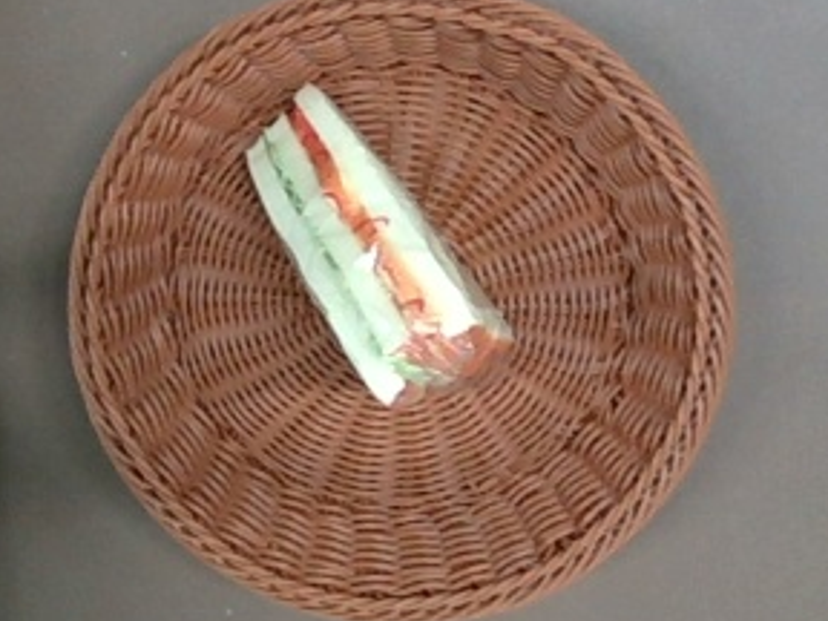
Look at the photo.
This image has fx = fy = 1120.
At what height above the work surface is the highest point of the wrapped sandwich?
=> Its top is 13.1 cm up.
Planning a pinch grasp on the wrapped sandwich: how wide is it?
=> 5.2 cm wide.
